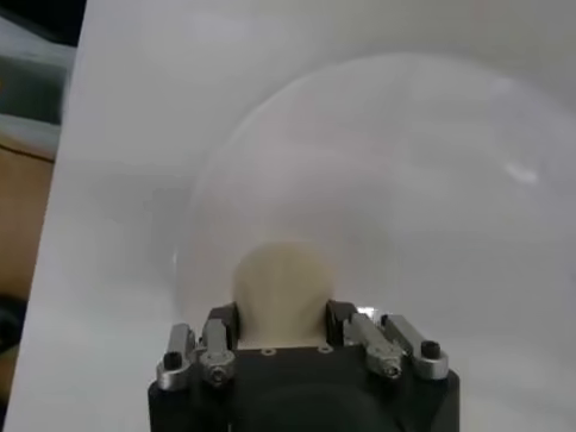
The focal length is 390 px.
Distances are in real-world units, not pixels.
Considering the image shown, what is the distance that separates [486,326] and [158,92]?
29.6cm

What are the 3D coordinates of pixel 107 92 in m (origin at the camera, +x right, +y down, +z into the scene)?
(-0.136, -0.093, 0.287)

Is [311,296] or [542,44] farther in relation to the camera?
[542,44]

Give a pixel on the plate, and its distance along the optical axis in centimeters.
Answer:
[414, 175], 28.9 centimeters

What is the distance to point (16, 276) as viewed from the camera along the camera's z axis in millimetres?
985

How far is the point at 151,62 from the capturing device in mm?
288

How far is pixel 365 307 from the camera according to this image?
28.9cm

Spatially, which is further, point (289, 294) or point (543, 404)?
point (543, 404)

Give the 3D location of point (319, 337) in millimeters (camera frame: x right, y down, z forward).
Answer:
(17, 66, 214)

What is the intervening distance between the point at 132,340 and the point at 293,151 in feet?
0.603

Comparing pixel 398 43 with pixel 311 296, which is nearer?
pixel 311 296

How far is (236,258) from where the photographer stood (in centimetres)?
28.3

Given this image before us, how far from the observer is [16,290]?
98.5cm

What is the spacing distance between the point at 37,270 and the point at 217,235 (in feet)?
0.462

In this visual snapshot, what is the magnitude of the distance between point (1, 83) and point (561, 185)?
95.7 centimetres

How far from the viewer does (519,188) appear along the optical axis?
0.957ft

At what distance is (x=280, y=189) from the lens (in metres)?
0.285

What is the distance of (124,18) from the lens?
0.944ft
